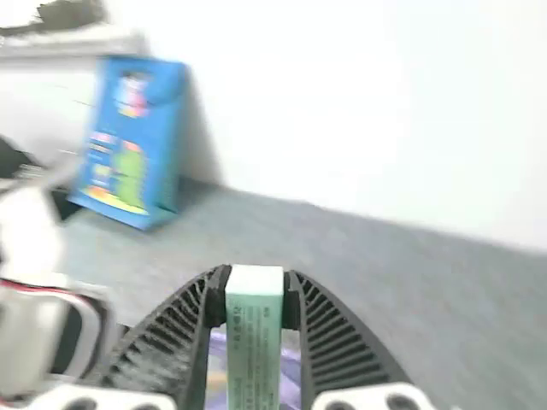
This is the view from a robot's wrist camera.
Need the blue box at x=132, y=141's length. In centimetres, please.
27.6 centimetres
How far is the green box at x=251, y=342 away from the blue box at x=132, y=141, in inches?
23.9 inches
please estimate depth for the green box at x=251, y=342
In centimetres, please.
12.0 centimetres
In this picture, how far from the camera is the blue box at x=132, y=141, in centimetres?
65.6 centimetres
